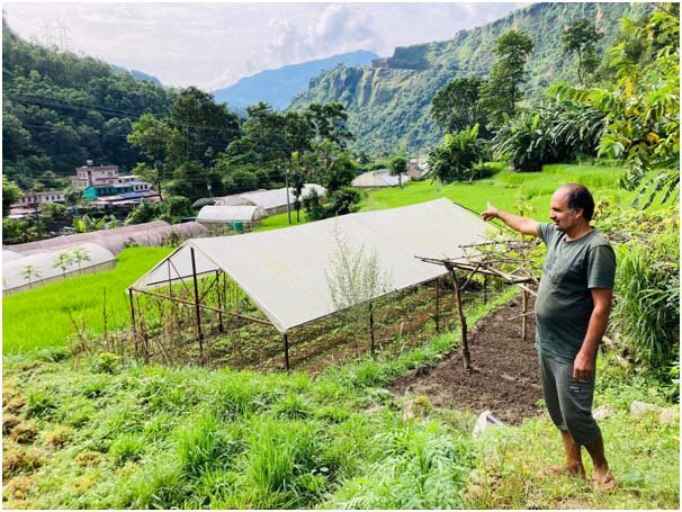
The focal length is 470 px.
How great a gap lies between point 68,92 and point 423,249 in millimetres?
41701

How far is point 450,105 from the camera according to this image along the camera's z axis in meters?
37.5

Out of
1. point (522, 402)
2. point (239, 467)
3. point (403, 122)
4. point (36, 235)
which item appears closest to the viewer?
point (239, 467)

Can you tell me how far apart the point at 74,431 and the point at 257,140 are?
35.9 metres

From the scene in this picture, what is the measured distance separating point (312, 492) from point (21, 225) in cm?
2594

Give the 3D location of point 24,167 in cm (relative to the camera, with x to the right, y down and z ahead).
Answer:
(-2329, -654, 3431)

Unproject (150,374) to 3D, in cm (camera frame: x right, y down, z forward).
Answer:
(-184, 114, 450)

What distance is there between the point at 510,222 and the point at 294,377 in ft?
9.68

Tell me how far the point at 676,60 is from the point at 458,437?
2.46 meters

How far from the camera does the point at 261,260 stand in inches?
258

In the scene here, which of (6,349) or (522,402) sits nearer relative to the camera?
(522,402)

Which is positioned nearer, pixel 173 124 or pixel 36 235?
pixel 36 235

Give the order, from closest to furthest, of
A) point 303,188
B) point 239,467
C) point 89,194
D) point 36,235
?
point 239,467 < point 36,235 < point 303,188 < point 89,194

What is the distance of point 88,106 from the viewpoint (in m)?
40.1

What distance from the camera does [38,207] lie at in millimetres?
30938

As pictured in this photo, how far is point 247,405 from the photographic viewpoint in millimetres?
3623

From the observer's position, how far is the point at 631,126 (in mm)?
2576

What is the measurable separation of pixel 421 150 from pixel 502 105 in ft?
97.6

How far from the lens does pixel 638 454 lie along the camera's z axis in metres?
2.57

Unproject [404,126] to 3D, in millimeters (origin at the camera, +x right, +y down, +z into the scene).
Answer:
(9025, -18369, 66250)

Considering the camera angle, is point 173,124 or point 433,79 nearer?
point 173,124

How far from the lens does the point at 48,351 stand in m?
6.30

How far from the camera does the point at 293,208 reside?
92.9ft
